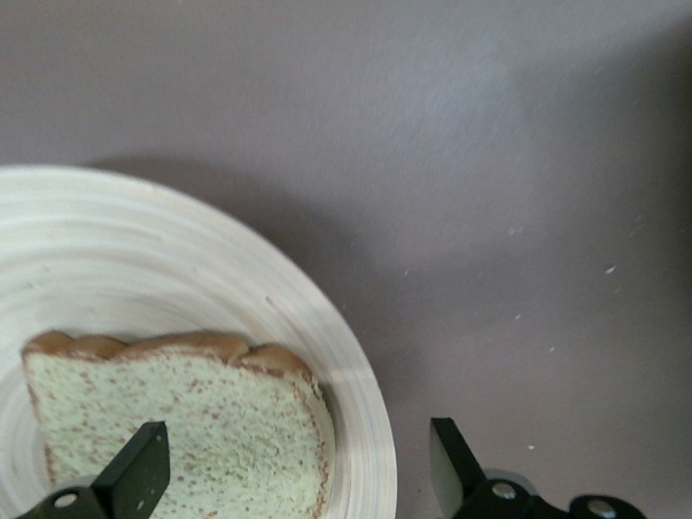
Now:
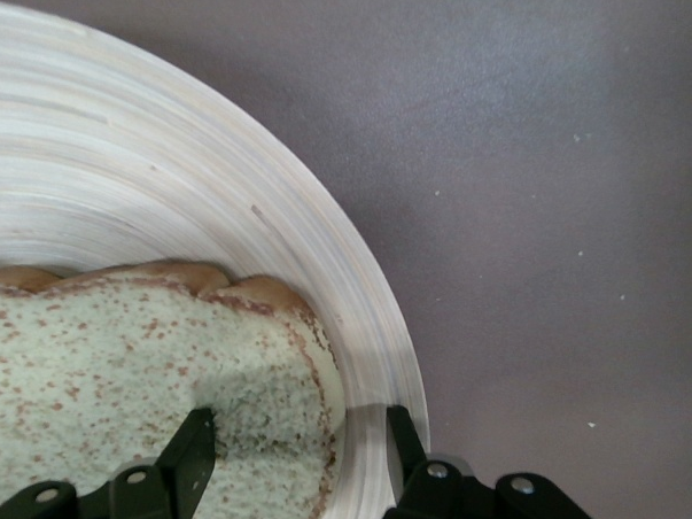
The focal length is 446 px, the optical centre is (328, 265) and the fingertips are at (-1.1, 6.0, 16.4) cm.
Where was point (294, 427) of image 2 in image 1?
[297, 456]
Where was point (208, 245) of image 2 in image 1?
[232, 320]
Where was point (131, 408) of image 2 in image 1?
[176, 442]
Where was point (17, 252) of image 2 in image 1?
[92, 324]
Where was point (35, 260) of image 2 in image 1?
[104, 329]
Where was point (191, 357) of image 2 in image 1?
[221, 406]
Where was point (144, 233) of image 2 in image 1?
[185, 312]
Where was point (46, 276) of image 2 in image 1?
[114, 344]
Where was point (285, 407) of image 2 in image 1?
[291, 441]
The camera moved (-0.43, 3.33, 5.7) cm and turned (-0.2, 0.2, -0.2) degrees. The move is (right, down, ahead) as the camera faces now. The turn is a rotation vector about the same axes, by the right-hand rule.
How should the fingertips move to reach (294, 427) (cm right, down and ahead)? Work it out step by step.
Same point in image 1: (297, 456)
Lens distortion: small
With the camera's turn undone = (297, 456) rotated by (0.2, -0.2, 0.2) degrees = (295, 454)
Disparity in y = 454 - 427 = 27 px
Pixels from centre = 454 - 265 = 189 px
Depth = (focal length · move down - pixels from centre · move ahead) / disparity = (446 · 3.33 - 189 · 5.7) / 27 = (1485.18 - 1077.3) / 27 = 407.88 / 27 = 15.1 cm
Right of the camera = (x - centre x) · depth / focal length = (294 - 328) · 15.1 / 446 = -1.2 cm
Down from the camera = (y - centre y) · depth / focal length = (427 - 265) · 15.1 / 446 = 5.5 cm
Offset = (right, down, depth) - fingertips = (-1.2, 5.5, 15.1) - (-1.1, 6.0, 16.4) = (-0.1, -0.5, -1.3) cm
Between the fingers? yes
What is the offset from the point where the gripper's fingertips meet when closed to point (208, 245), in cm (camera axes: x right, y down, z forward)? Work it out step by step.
Same point in image 1: (232, 320)
Lens distortion: small
With the camera's turn undone = (232, 320) rotated by (0.2, -0.2, 0.2) degrees = (230, 318)
Disparity in y = 318 - 245 = 73 px
Pixels from centre = 318 - 265 = 53 px
Depth = (focal length · move down - pixels from centre · move ahead) / disparity = (446 · 3.33 - 53 · 5.7) / 73 = (1485.18 - 302.1) / 73 = 1183.08 / 73 = 16.2 cm
Right of the camera = (x - centre x) · depth / focal length = (208 - 328) · 16.2 / 446 = -4.4 cm
Down from the camera = (y - centre y) · depth / focal length = (245 - 265) · 16.2 / 446 = -0.7 cm
Offset = (right, down, depth) - fingertips = (-4.4, -0.7, 16.2) - (-1.1, 6.0, 16.4) = (-3.3, -6.7, -0.2) cm
Between the fingers? no
